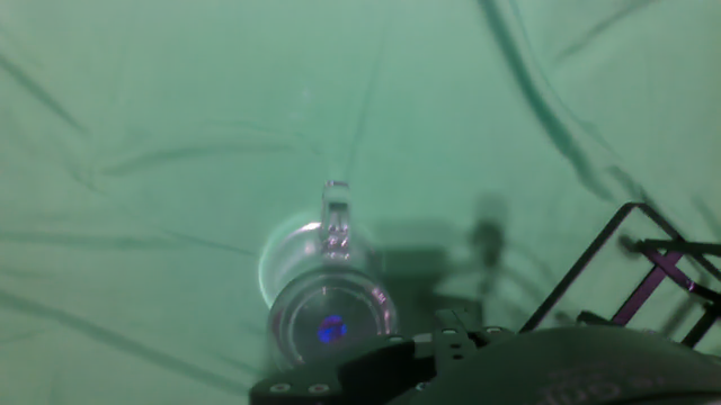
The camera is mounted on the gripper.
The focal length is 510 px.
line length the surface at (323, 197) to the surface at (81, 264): 0.186 m
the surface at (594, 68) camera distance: 0.409 m
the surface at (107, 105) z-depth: 0.373 m
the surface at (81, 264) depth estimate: 0.379 m
